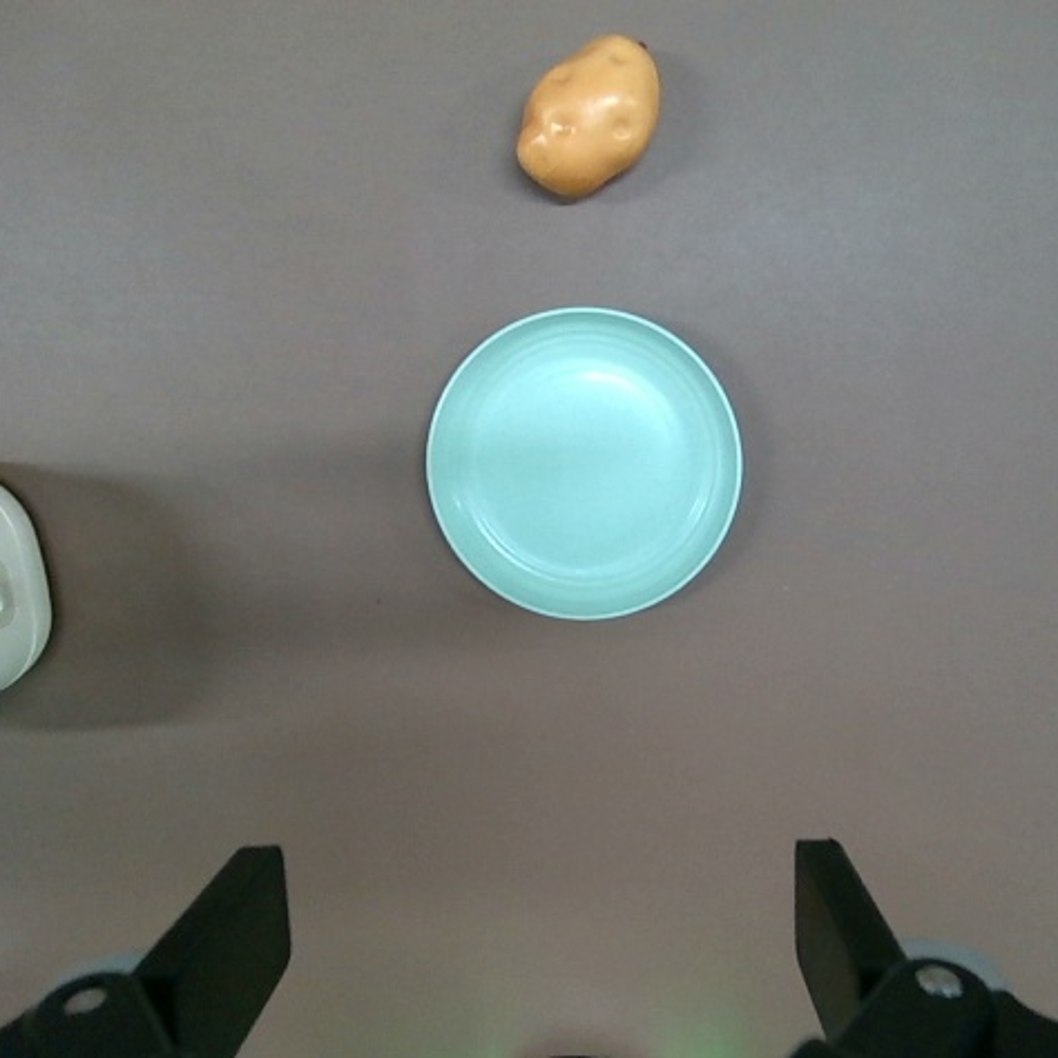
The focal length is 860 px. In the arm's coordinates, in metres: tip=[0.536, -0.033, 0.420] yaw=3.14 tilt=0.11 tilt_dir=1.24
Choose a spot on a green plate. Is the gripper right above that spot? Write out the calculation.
Green plate: pixel (581, 463)
Spot straight below the gripper: (614, 470)
Error right in the picture ~ -0.021 m
Error up in the picture ~ 0.005 m
Picture right, in the arm's axes = (cos(yaw), sin(yaw)) = (cos(3.14), sin(3.14)) = (-1.000, 0.002)
Picture up, in the arm's axes = (-sin(yaw), cos(yaw)) = (-0.002, -1.000)
Move = error right * picture right + error up * picture up = -0.021 * (-1.000, 0.002) + 0.005 * (-0.002, -1.000) = (0.021, -0.005) m
New position = tip + move = (0.536, -0.033) + (0.021, -0.005) = (0.557, -0.038) m
Distance to move = sqrt(0.021**2 + (-0.005)**2) = 0.022 m
Lined up (within 0.02 m)? 0.022 >= 0.02, so no
